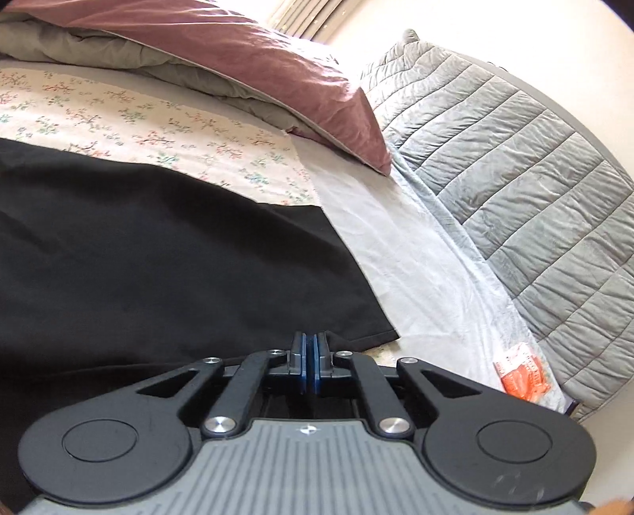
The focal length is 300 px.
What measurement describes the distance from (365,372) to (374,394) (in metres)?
0.016

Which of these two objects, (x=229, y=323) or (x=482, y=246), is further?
(x=482, y=246)

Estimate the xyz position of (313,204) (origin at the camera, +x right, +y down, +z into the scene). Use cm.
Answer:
(0.6, -10.1, 44.2)

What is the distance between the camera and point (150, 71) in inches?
16.52

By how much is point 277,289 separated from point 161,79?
0.515m

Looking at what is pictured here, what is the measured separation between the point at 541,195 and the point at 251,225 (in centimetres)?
81.8

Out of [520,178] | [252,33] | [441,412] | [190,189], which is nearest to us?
[441,412]

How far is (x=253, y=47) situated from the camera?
18.31 inches

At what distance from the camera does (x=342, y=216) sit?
47.9 cm

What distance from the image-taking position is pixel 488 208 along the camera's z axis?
29.18 inches

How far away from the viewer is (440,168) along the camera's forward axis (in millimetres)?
879

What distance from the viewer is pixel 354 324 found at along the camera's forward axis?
0.314 metres

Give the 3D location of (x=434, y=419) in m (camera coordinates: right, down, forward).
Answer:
(0.032, 0.038, 0.063)

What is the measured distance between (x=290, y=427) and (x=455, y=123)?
112.4 cm

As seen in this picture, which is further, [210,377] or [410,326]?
[410,326]

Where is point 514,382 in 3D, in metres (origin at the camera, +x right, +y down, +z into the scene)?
(0.386, 0.210, 0.427)

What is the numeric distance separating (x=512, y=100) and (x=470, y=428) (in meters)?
1.163

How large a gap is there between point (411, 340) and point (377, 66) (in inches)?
56.78

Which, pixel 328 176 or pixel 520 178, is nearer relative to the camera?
pixel 328 176

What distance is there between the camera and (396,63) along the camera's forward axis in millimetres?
1154

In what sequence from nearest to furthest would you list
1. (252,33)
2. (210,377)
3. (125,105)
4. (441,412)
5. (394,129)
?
1. (441,412)
2. (210,377)
3. (125,105)
4. (252,33)
5. (394,129)

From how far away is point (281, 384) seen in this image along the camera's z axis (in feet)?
0.317

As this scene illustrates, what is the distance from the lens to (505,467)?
0.128ft
